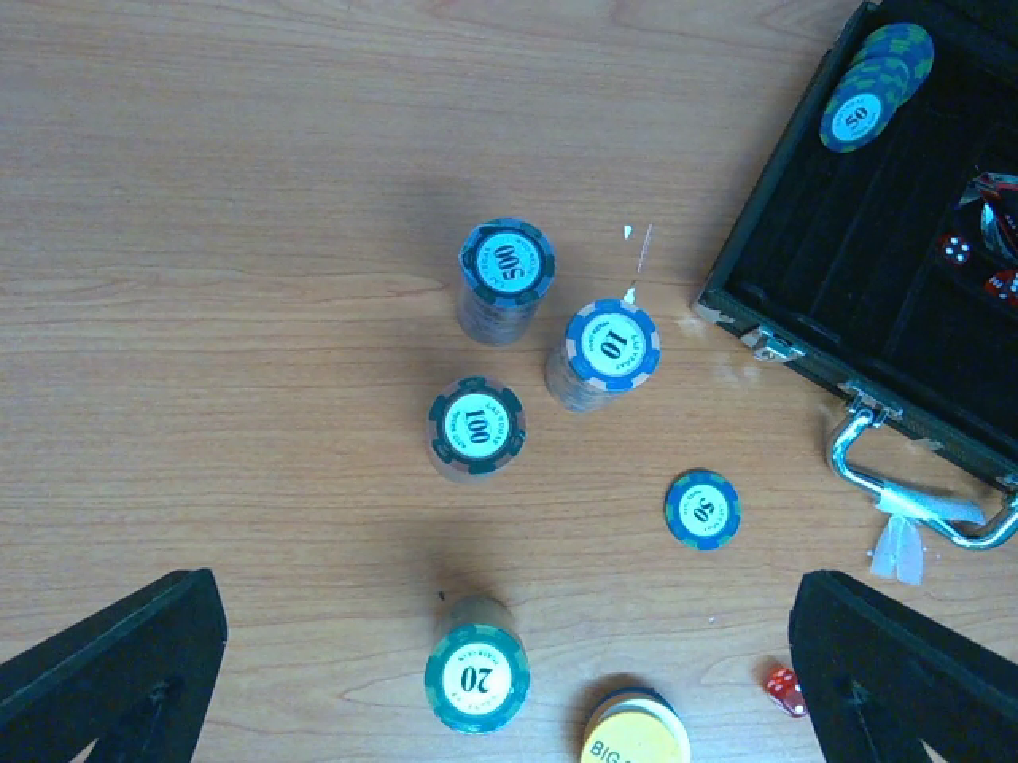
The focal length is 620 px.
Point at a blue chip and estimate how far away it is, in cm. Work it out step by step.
Position in the image: (702, 504)
Endpoints: (703, 471), (703, 550)
Apparent size = 550 − 471 = 79 px
Actual size ≈ 4.0 cm
Depth = focal length × actual size / apparent size = 620 × 4.0 / 79 = 31.4 cm
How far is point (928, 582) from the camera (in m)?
0.325
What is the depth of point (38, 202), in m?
0.318
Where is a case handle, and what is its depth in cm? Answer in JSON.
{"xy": [939, 512], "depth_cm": 32.0}
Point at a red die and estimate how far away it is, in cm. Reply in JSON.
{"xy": [783, 682], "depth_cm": 30.7}
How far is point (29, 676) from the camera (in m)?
0.061
